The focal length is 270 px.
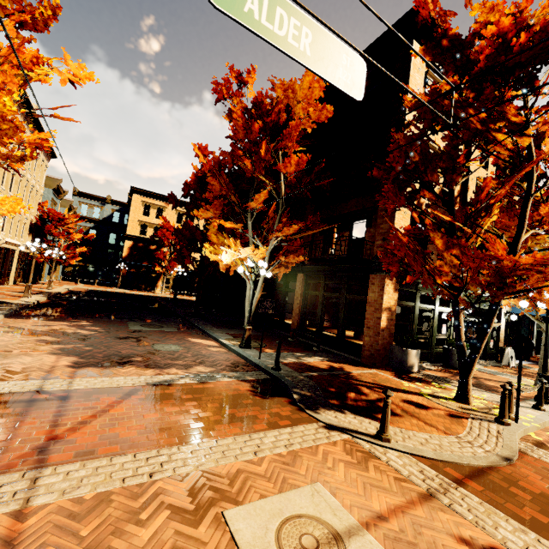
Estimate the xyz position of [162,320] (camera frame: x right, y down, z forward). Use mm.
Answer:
(-6442, 2641, 15797)

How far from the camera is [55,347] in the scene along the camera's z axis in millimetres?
7980

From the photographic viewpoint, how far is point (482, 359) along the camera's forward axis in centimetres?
1509

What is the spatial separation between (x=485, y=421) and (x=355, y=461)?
406 cm

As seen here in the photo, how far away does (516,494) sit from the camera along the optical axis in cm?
392

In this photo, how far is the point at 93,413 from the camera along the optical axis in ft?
15.1

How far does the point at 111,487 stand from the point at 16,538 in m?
0.80

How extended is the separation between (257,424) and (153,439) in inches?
69.1

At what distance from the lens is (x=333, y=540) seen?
2771mm

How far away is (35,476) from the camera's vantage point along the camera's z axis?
3.10 meters

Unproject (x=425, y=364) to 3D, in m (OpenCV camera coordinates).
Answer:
(6.47, 3.89, 11.80)

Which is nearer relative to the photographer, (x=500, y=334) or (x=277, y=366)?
(x=277, y=366)

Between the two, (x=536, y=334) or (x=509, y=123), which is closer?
(x=509, y=123)

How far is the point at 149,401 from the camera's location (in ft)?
17.4

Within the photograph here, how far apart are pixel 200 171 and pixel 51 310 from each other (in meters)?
11.7

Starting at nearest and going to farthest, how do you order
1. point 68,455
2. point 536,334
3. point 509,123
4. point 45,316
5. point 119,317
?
point 68,455, point 509,123, point 45,316, point 119,317, point 536,334

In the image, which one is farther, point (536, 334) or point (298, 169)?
point (536, 334)

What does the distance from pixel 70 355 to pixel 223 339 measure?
5465 millimetres

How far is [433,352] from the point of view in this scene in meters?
12.2

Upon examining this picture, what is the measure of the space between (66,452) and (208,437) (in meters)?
1.85

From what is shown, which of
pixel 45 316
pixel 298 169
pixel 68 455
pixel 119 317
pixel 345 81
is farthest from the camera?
pixel 119 317

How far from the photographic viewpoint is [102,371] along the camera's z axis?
259 inches

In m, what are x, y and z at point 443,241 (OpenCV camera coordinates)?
(4.41, -0.86, 7.18)
